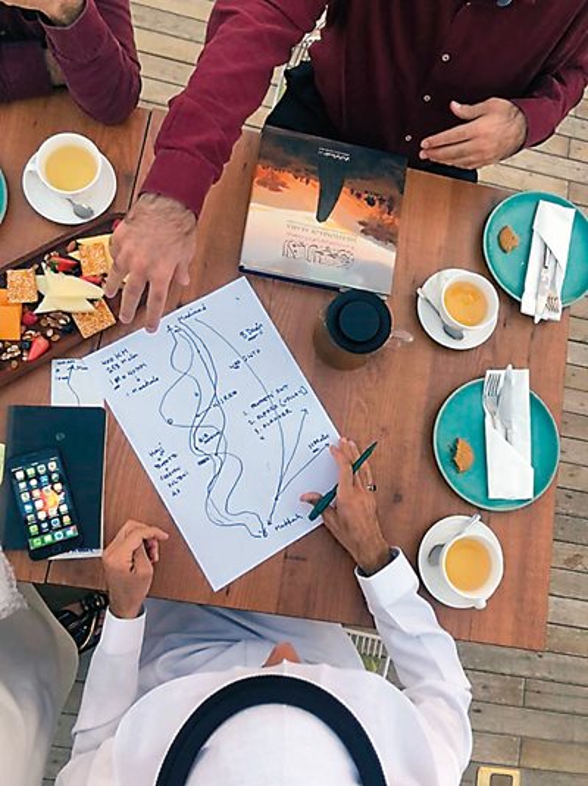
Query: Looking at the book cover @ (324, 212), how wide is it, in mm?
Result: 240 mm
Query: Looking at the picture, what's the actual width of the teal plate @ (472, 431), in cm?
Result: 20.2 cm
